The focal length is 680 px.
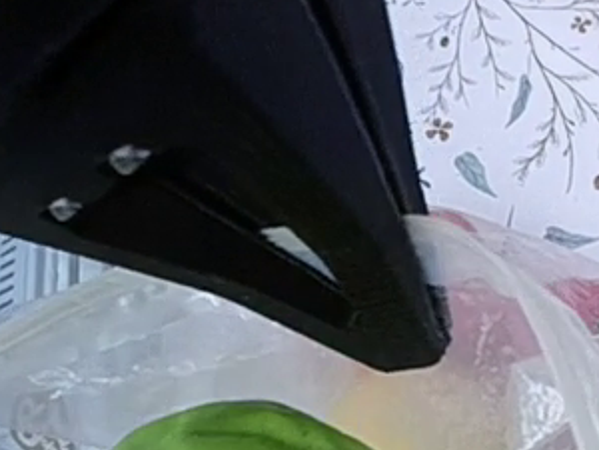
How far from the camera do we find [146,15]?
0.198ft

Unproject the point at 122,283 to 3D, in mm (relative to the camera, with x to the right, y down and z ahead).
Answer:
(-33, 10, 123)

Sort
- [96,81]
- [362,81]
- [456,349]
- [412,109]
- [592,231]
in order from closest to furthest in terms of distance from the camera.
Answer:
[96,81]
[362,81]
[456,349]
[592,231]
[412,109]

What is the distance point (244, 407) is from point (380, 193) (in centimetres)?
3.8

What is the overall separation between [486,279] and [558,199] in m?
0.234

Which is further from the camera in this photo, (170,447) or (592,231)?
(592,231)

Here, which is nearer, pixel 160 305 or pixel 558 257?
pixel 160 305

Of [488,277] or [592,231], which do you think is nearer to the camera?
[488,277]

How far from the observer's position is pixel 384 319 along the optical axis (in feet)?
0.338

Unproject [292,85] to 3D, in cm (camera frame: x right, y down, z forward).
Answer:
(-0.1, -1.5, 7.5)

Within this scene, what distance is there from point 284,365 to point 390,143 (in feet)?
0.193

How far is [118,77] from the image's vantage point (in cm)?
6.7

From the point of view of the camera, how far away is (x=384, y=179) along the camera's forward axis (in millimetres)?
90

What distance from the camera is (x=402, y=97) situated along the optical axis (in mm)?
96

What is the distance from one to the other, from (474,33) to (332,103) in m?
0.328

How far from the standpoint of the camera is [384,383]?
0.126 meters

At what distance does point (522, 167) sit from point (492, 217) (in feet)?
0.101

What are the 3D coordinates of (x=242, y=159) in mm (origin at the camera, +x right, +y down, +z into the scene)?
(-6, -7, 76)

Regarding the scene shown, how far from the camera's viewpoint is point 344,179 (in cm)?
8.3

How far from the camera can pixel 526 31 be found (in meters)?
0.363

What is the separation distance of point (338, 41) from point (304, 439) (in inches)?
2.13

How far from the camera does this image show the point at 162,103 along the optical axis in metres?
0.069

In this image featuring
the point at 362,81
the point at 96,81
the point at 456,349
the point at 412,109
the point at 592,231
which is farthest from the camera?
the point at 412,109
